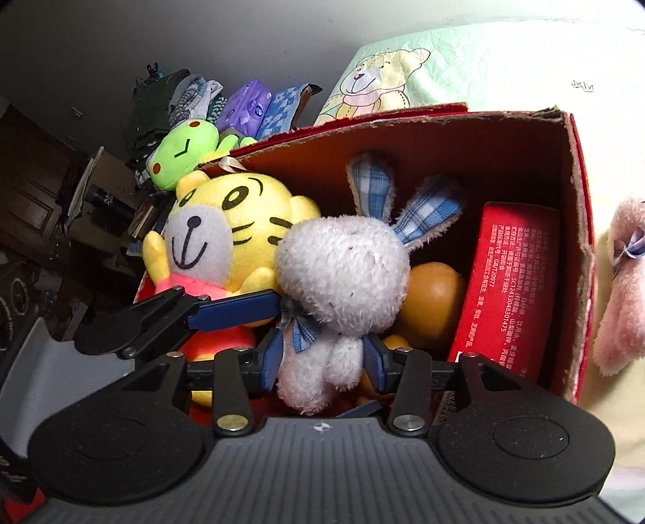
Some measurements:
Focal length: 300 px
The orange ball @ (431, 302) sits deeper in the scene than the white bunny plush @ (342, 266), by 0.023 metres.
Subtracting the depth of the yellow tiger plush @ (225, 233) from that of the green frog plush @ (185, 153) gives 0.227 metres.
The red pack @ (512, 282) lies at roughly 0.120 metres from the camera.
The surface at (260, 507) and the surface at (421, 424) differ in depth, and the closer of them is the surface at (260, 507).
The distance from the green frog plush @ (185, 153) to the red pack @ (512, 282) is 0.463 metres.
The distance between the lens and the surface at (219, 213) is 0.195 metres.
